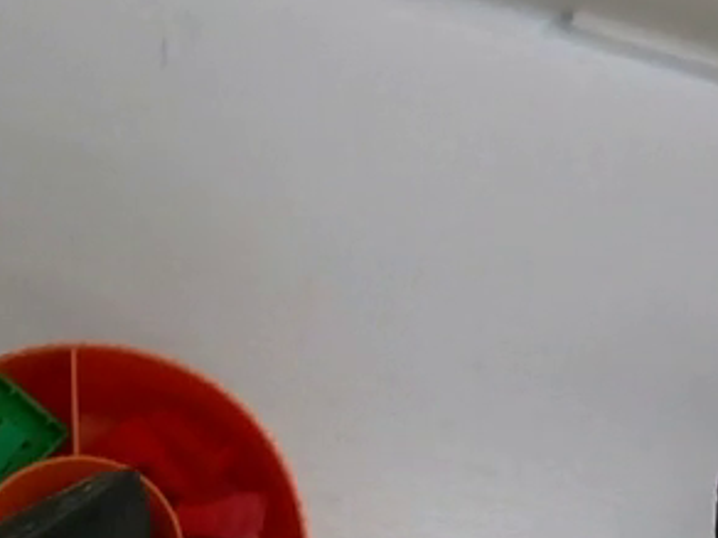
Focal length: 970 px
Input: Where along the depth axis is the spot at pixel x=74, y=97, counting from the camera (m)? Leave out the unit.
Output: 0.476
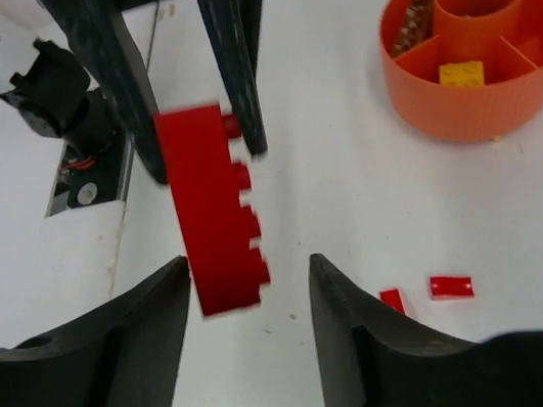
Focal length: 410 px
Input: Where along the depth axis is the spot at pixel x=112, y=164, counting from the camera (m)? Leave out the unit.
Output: 0.517
